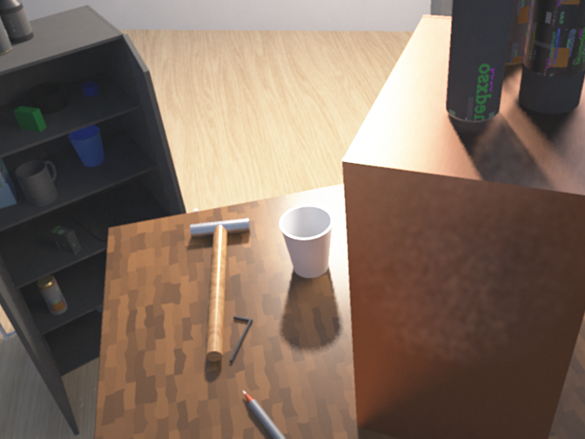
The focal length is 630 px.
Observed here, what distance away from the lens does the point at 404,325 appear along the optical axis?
2.283 feet

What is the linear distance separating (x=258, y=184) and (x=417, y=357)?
218.2 cm

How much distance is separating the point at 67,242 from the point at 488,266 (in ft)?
5.19

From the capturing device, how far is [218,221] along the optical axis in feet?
3.94

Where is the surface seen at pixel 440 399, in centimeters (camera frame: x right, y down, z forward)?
(17.8, 21.7, 75.6)

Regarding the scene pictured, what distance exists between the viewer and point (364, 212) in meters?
0.61

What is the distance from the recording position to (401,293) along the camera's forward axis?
0.67 meters

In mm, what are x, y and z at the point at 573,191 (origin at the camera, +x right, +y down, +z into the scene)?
(234, -24, 518)

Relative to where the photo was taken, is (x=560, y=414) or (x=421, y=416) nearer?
(x=421, y=416)

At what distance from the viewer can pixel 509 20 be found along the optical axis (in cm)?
55.5

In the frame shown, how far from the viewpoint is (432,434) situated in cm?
80.8

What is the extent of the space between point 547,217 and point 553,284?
80 millimetres

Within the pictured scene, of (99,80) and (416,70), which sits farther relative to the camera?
(99,80)

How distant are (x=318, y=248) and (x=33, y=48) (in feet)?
3.42

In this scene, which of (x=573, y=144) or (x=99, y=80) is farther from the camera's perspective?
(x=99, y=80)

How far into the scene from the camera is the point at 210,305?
3.407ft

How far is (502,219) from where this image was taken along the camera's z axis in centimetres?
55.8
